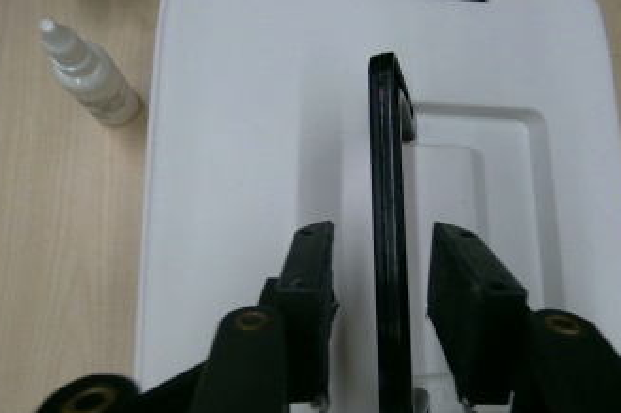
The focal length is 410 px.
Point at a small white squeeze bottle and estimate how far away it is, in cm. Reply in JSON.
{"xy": [89, 78], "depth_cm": 22.5}
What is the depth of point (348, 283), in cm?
11.7
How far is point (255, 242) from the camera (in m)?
0.118
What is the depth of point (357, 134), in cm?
13.7
